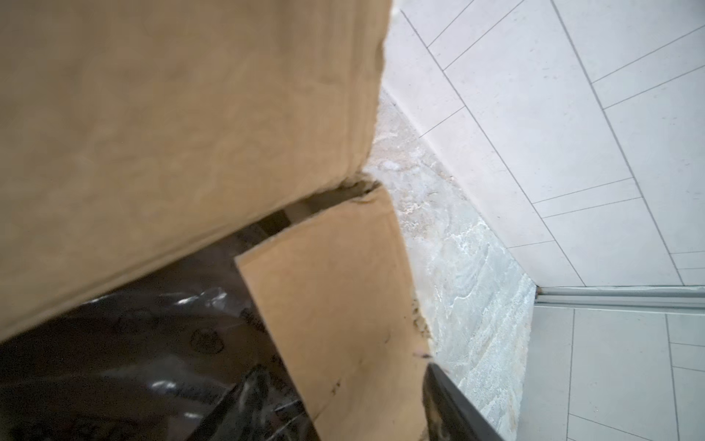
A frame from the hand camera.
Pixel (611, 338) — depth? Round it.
~0.46 m
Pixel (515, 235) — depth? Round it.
~0.51 m
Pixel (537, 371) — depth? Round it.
~0.51 m
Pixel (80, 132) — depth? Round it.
~0.04 m
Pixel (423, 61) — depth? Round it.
~0.36 m
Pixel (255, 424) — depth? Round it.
~0.08 m
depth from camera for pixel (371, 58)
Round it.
~0.06 m
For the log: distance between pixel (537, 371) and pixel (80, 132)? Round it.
~0.71 m
